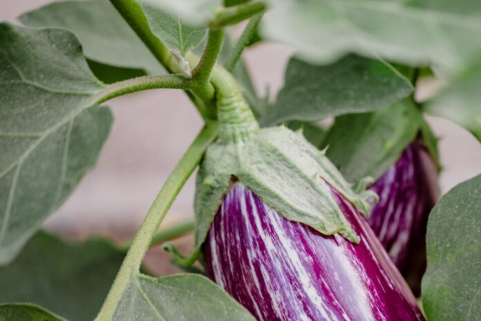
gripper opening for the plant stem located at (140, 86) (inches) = 0.2
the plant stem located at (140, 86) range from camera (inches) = 20.9
